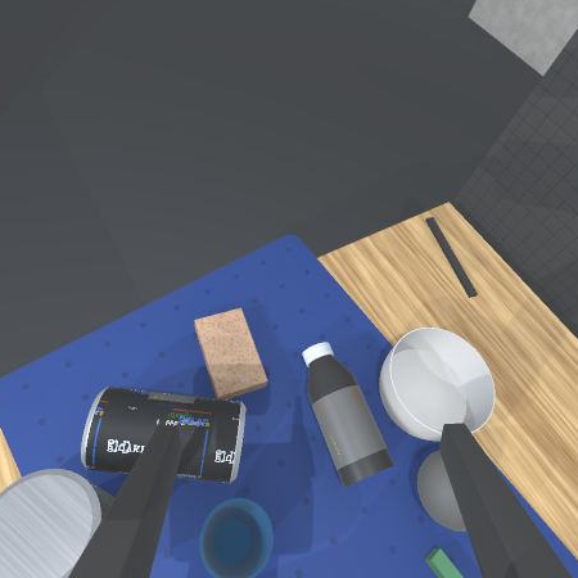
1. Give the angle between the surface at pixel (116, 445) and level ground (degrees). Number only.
32
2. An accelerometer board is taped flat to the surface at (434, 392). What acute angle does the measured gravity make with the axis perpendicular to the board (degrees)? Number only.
0
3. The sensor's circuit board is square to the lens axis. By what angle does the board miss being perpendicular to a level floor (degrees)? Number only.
58
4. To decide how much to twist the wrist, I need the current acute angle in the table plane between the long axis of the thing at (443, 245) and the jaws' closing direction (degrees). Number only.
73
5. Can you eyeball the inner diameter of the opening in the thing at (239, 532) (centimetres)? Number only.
5
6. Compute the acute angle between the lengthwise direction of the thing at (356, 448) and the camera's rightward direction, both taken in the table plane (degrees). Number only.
69
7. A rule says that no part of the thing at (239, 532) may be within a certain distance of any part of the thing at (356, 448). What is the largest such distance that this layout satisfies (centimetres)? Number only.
8
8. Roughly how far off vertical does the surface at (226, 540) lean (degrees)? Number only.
90
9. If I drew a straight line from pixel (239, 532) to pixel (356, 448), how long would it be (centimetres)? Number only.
12
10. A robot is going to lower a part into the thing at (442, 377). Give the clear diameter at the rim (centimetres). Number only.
11
